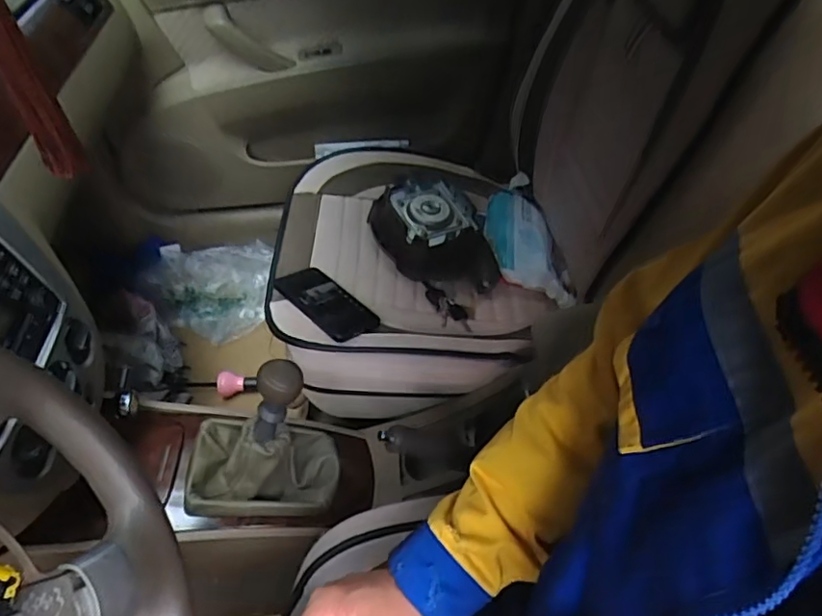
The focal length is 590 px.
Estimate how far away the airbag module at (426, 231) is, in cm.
96.5
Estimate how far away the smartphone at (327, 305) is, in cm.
84.3
